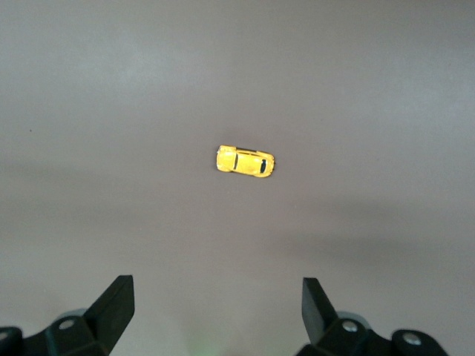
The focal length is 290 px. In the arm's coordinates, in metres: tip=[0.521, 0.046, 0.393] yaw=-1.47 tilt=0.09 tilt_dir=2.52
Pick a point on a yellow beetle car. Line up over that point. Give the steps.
Yellow beetle car: at (249, 162)
Going straight down, the gripper lands at: (243, 175)
Gap right in the image ≈ 0.012 m
Gap up in the image ≈ 0.024 m
Image right, in the arm's axes = (cos(yaw), sin(yaw)) = (cos(-1.47), sin(-1.47)) = (0.101, -0.995)
Image up, in the arm's axes = (-sin(yaw), cos(yaw)) = (0.995, 0.101)
Move = gap right × image right + gap up × image up = 0.012 × (0.101, -0.995) + 0.024 × (0.995, 0.101) = (0.025, -0.010) m
New position = tip + move = (0.521, 0.046) + (0.025, -0.010) = (0.546, 0.036) m
Length of the move = √(0.025² + (-0.010)²) = 0.027 m
Lined up before the move (within 0.02 m)? 0.027 ≥ 0.02, so no
